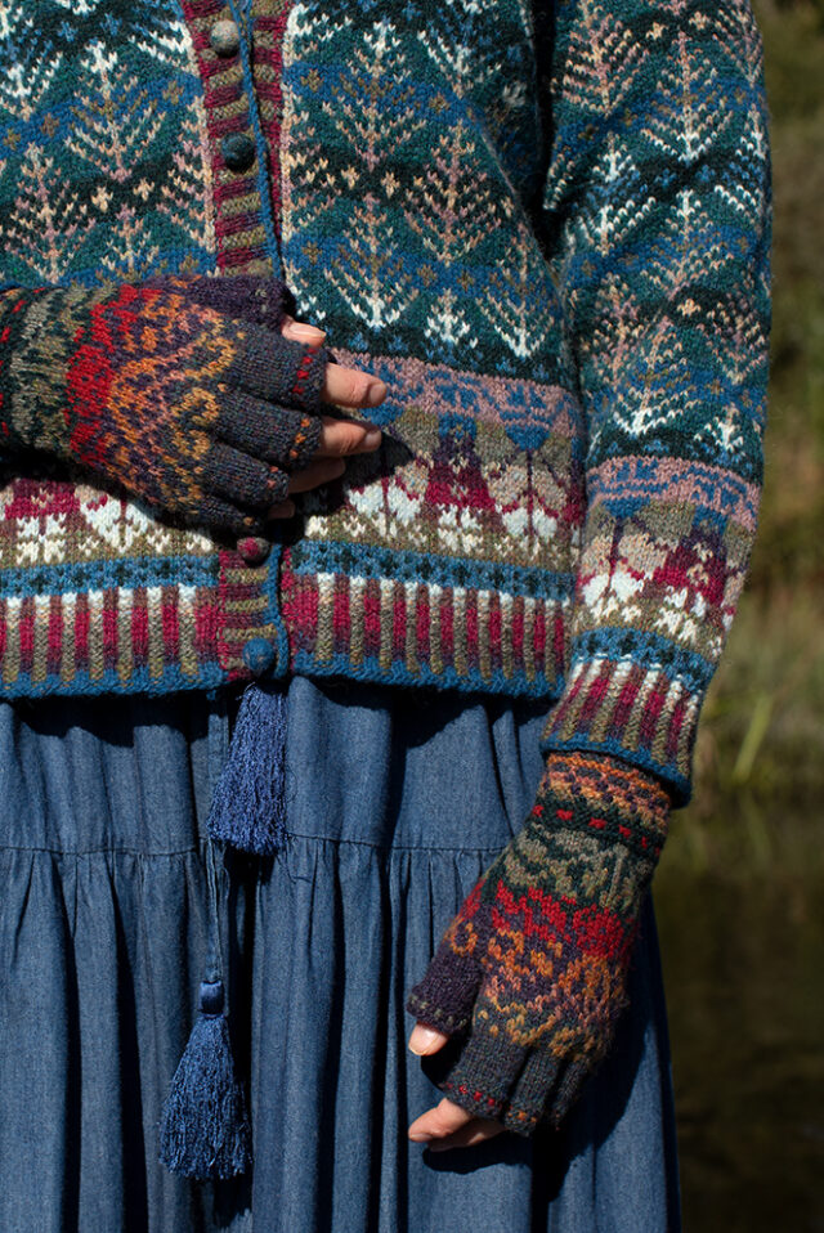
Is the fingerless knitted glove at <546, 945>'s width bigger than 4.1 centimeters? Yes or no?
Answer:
yes
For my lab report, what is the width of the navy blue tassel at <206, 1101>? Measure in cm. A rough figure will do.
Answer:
4 centimeters
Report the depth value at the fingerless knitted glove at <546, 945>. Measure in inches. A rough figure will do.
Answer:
37 inches
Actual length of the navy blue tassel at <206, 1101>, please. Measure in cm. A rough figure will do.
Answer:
10 centimeters
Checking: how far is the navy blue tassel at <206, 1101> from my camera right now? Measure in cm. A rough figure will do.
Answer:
95 centimeters
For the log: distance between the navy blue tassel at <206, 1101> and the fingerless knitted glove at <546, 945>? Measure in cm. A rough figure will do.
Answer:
19 centimeters
